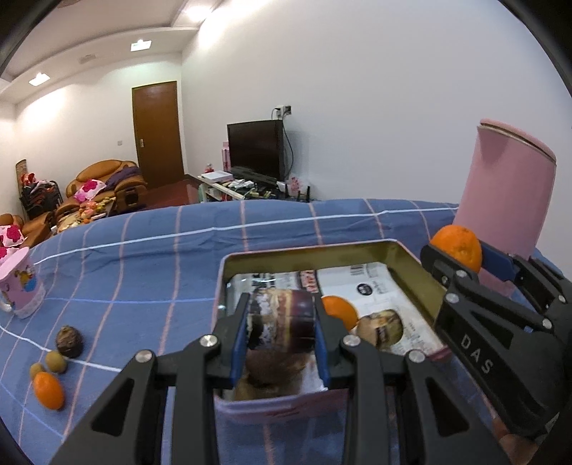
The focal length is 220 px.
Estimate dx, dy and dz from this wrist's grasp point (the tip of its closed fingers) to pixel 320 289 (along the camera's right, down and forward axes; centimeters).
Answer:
(4.5, 1.4, 9.9)

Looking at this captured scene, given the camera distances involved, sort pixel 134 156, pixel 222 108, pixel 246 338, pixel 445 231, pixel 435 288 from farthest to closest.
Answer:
pixel 134 156
pixel 222 108
pixel 435 288
pixel 445 231
pixel 246 338

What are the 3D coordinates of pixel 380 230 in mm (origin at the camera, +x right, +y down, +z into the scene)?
(136, -19, 271)

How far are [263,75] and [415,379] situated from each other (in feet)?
6.577

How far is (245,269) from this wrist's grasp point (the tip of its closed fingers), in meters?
0.105

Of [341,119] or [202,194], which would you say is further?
[202,194]

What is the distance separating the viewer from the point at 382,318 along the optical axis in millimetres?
153

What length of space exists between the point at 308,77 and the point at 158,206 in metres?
2.595

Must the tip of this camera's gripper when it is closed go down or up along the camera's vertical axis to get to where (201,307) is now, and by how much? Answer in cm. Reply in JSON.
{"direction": "down", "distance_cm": 3.0}

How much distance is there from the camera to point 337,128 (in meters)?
1.128

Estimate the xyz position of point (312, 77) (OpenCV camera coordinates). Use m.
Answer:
(0.215, -1.075, 1.095)

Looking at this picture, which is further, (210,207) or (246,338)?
(210,207)

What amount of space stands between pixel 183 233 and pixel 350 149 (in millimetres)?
1140

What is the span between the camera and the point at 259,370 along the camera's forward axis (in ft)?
0.402

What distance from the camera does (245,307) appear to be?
93 mm

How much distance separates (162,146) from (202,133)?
4.190 feet

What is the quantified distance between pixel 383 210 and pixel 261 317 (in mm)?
262

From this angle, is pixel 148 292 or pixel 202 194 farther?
pixel 202 194

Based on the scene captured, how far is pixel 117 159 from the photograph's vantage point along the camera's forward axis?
291.6cm

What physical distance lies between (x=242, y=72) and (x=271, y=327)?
2316 mm

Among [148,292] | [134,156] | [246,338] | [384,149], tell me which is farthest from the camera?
[134,156]

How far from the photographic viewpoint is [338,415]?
0.116 metres

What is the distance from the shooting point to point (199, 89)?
8.107 ft

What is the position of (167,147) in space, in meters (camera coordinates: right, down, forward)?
(-2.150, -1.862, 3.489)

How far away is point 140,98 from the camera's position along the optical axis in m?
2.702

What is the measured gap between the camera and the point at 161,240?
0.253 meters

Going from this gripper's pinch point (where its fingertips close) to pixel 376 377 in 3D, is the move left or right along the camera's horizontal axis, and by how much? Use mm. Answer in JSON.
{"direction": "right", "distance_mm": 31}
